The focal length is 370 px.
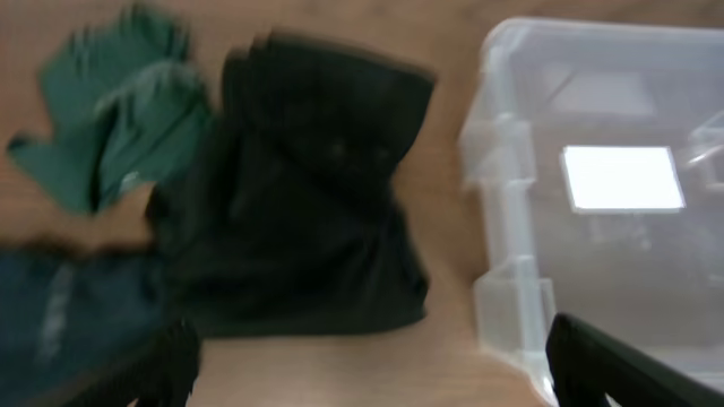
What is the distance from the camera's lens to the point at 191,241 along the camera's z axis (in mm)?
288

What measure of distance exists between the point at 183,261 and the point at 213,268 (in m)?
0.028

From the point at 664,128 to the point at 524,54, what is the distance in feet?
0.768

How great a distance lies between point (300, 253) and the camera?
28.8cm

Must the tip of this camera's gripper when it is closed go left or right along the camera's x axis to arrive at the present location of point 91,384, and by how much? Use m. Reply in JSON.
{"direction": "left", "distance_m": 0.045}

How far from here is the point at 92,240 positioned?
339mm

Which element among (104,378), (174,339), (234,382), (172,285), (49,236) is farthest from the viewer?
(49,236)

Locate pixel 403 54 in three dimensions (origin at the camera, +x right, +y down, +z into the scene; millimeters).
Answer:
(46, -178, 435)

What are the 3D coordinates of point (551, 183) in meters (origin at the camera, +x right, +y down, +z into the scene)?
(0.195, -0.022, 0.382)

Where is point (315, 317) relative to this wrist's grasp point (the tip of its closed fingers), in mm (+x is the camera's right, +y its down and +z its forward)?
(-38, 54, 192)

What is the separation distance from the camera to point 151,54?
1.170ft

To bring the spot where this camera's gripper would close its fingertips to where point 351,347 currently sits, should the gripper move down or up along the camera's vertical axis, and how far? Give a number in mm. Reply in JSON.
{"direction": "down", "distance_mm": 94}

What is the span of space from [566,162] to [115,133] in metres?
0.439

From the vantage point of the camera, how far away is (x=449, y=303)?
345mm

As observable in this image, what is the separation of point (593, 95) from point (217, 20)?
41.9 cm

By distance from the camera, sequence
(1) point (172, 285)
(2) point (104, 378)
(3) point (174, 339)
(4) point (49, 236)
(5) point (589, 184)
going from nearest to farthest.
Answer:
(2) point (104, 378) < (3) point (174, 339) < (1) point (172, 285) < (4) point (49, 236) < (5) point (589, 184)

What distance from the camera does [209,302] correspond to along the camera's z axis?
27.9cm

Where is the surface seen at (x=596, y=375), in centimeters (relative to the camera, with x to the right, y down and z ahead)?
(4.8, 3.5, 7.5)

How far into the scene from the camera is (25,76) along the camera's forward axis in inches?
15.35

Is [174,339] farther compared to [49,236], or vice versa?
[49,236]

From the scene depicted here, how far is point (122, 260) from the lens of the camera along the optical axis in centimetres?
30.6

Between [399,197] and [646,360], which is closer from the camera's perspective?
[646,360]

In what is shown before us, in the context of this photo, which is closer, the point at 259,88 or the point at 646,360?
the point at 646,360

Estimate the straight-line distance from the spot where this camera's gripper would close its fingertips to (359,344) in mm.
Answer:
250

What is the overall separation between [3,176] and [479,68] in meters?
0.511

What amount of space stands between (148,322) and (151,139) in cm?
15.8

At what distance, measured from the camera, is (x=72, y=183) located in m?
0.299
